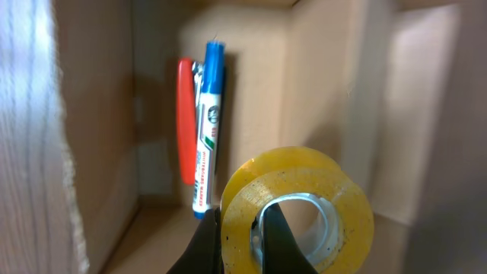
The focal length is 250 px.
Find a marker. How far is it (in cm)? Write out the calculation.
Position in the image: (208, 116)
Opposite edges: (197, 128), (218, 130)
Size in pixels = sqrt((218 - 197)**2 + (130 - 128)**2) = 21 px
Real size ~ 1.6 cm
Distance = focal length * real size / size in pixels = 250 * 1.6 / 21 = 19.0 cm
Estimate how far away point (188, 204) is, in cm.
23.6
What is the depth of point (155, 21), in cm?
20.0
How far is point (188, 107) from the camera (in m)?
0.20
